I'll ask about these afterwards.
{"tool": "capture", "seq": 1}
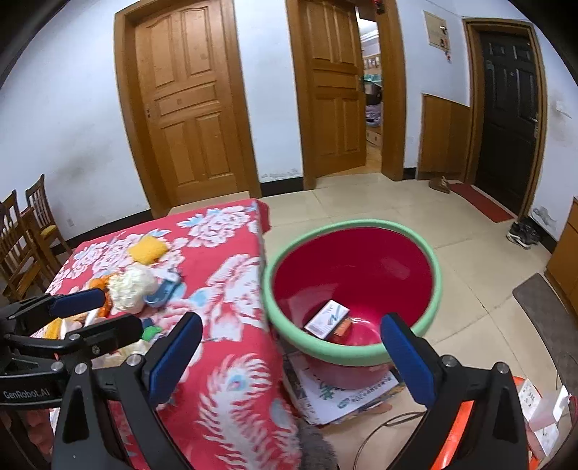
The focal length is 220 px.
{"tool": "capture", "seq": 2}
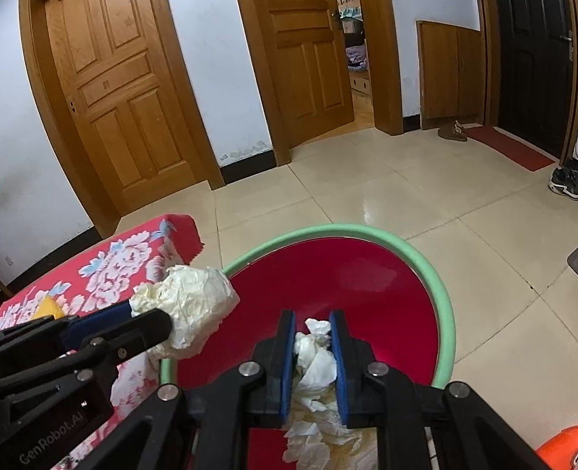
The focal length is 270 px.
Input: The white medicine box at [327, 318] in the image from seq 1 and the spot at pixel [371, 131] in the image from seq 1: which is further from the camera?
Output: the spot at pixel [371, 131] in the image from seq 1
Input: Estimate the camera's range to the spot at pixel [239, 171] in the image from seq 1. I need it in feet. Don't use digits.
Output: six feet
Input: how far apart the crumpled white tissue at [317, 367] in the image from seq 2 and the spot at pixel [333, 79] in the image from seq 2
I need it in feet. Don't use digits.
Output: seven feet
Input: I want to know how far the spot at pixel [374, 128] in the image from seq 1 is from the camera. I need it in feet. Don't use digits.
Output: ten feet
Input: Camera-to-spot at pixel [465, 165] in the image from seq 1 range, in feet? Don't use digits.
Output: six feet
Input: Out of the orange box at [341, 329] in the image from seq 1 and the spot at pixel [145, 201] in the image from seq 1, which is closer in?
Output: the orange box at [341, 329] in the image from seq 1
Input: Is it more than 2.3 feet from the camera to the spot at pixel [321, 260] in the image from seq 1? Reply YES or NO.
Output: NO
